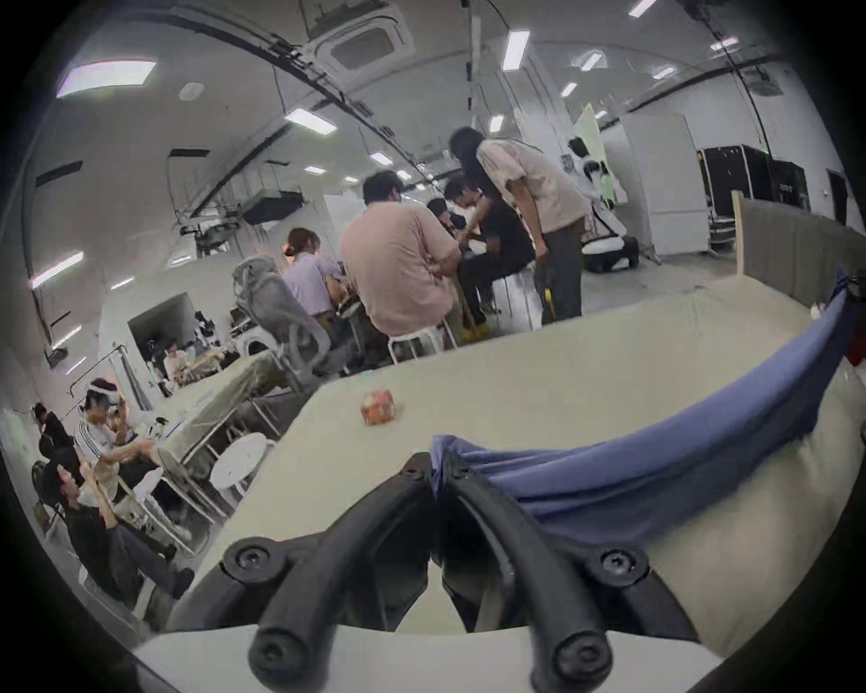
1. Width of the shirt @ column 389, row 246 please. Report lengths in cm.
52.8
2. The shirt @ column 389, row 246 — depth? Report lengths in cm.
107.5
